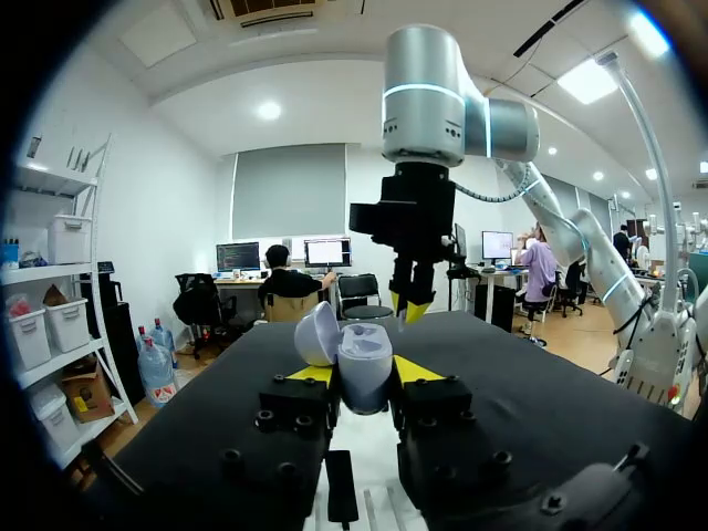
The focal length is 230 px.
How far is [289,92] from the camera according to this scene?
63.15 inches

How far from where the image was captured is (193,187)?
6.944ft

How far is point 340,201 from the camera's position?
9.467ft

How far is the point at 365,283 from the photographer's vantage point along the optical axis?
1.76 metres

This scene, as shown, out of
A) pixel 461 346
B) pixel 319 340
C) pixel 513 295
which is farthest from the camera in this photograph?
pixel 513 295

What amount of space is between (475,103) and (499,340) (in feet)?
1.53

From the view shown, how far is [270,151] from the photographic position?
2731 millimetres

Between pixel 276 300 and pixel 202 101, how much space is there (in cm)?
202.7

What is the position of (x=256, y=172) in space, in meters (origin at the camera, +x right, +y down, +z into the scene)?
(-1.480, -1.334, 2.733)

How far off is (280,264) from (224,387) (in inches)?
59.89

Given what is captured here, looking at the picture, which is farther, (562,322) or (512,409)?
(562,322)

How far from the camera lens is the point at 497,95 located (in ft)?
4.82

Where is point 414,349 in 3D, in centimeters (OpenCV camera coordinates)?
(10.3, 16.5, 45.9)

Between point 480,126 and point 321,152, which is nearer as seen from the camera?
point 480,126

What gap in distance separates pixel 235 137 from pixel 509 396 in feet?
10.58

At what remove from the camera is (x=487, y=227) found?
2.92m

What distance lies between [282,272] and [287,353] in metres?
1.32

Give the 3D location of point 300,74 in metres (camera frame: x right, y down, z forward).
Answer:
(-0.536, -1.628, 1.378)

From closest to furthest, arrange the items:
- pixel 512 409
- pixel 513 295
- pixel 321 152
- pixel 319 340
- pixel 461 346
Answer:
pixel 319 340 < pixel 512 409 < pixel 461 346 < pixel 513 295 < pixel 321 152

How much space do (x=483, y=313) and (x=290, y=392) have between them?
2.64 meters

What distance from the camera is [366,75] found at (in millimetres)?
1471

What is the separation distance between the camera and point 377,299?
71.09 inches

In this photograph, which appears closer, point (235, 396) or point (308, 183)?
point (235, 396)
